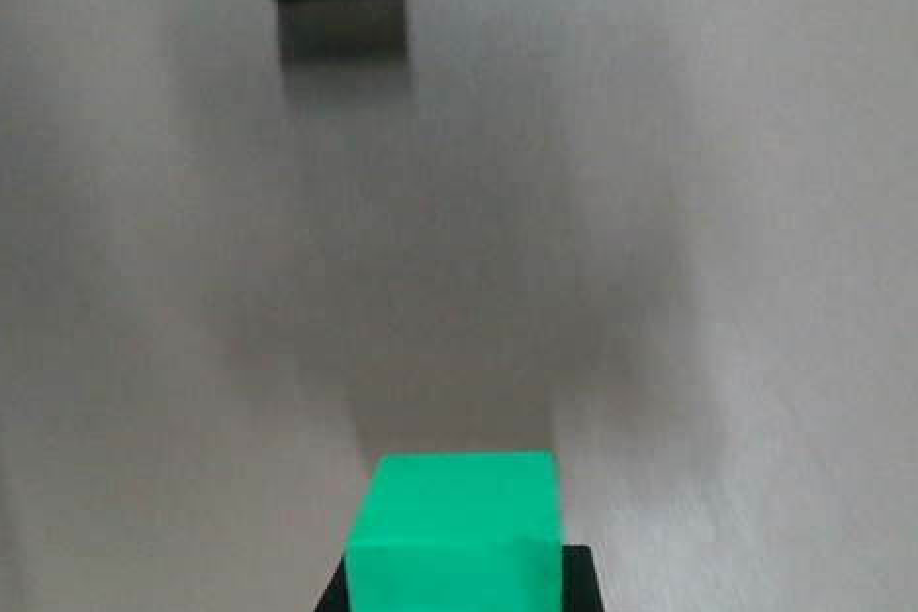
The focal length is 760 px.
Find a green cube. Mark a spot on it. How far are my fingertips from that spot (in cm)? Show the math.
Where the fingertips would meet: at (467, 585), depth ≈ 16.4 cm
Green cube: at (455, 542), depth ≈ 12.3 cm
Forward = object depth - fingertip depth = 12.3 - 16.4 = -4.1 cm
Right of the fingertips ≈ 0.1 cm
Down from the fingertips ≈ -2.2 cm
Straight-line distance = √(forward² + right² + down²) = √((-4.1)² + 0.1² + (-2.2)²) = 4.7 cm
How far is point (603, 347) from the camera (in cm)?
19.5
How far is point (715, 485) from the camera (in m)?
0.19
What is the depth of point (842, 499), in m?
0.19
